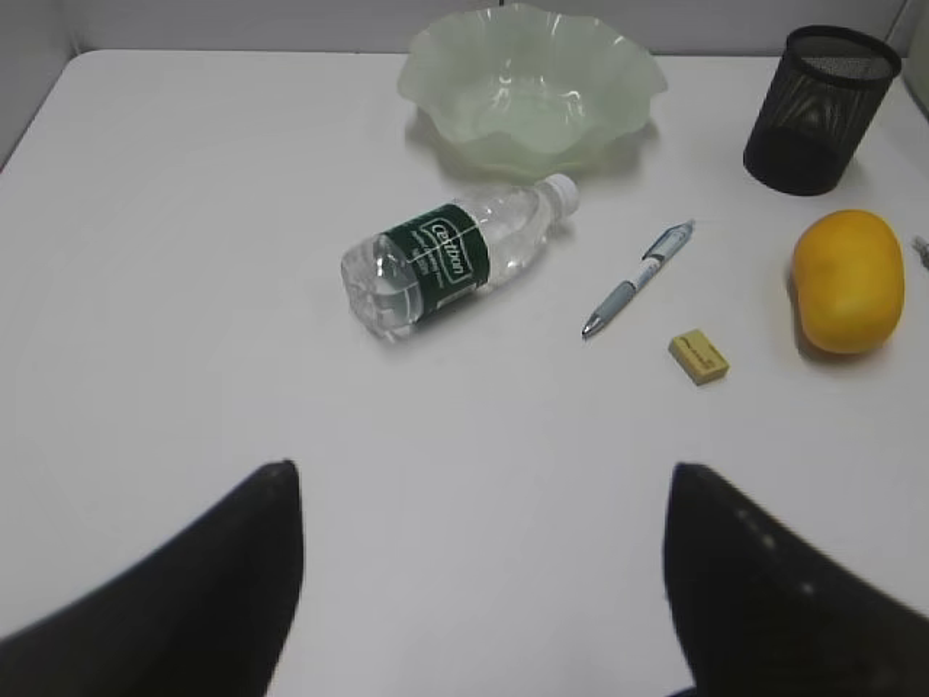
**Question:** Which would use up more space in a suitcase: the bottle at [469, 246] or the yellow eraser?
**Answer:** the bottle

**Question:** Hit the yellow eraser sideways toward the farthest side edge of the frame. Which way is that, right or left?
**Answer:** left

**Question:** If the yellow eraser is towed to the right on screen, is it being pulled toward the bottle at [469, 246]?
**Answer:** no

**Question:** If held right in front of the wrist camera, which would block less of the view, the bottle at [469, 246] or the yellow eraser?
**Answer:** the yellow eraser

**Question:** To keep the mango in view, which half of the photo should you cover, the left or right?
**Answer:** left

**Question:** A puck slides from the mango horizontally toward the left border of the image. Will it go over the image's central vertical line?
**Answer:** yes

